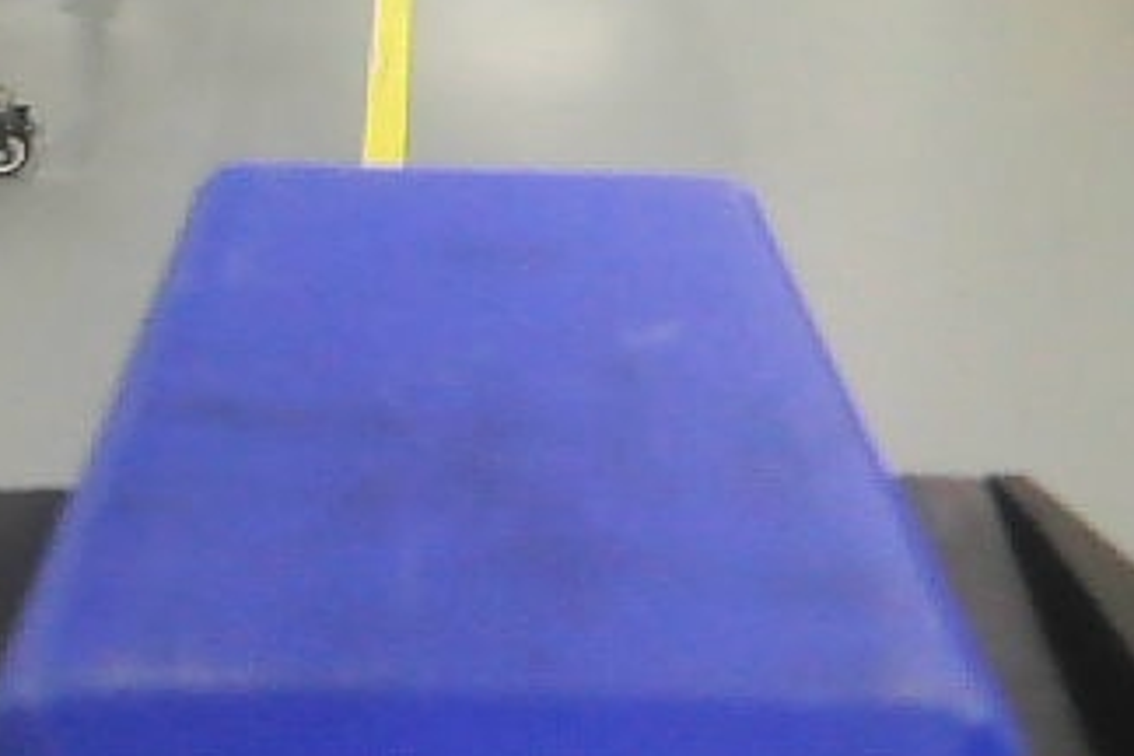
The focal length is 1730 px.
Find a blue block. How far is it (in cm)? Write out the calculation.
Position in the image: (491, 659)
Edge pixels: (33, 596), (946, 596)
Apparent size = 946 - 33 = 913 px
Physical size ≈ 4.1 cm
Distance = focal length · physical size / apparent size = 1730 · 4.1 / 913 = 7.8 cm
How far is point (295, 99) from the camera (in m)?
2.332
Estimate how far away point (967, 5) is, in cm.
270.9
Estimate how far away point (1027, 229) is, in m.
2.111
